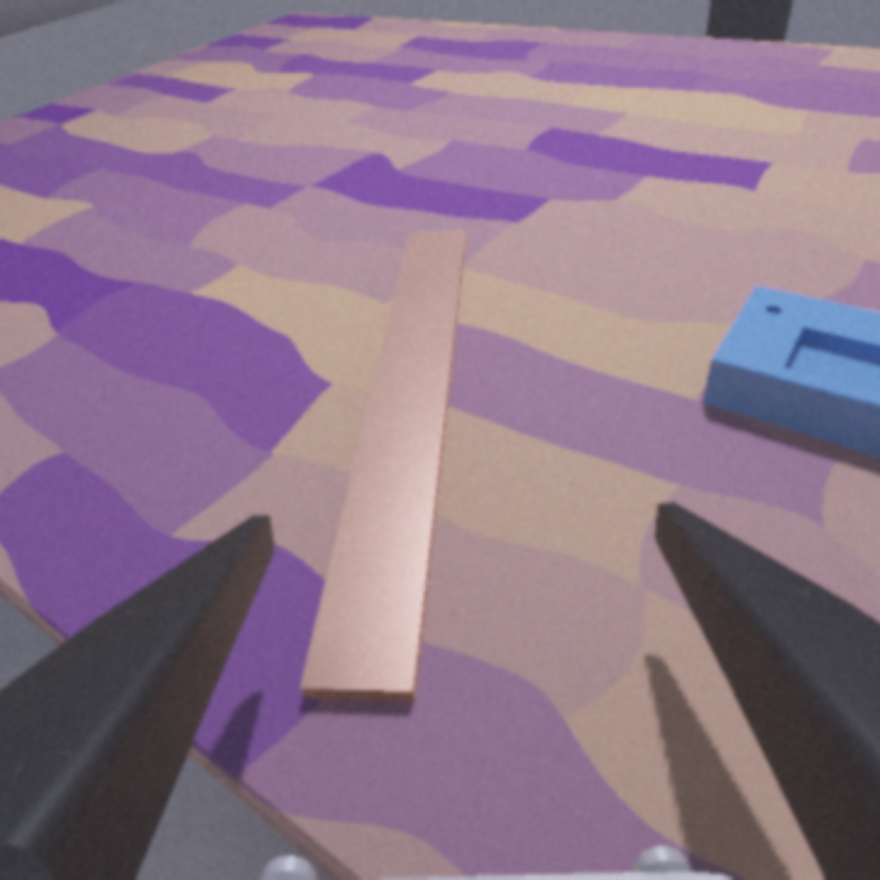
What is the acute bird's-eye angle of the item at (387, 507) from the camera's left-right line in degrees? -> 85 degrees
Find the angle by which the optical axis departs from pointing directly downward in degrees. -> 46 degrees
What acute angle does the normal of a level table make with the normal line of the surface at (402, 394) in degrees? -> 0 degrees
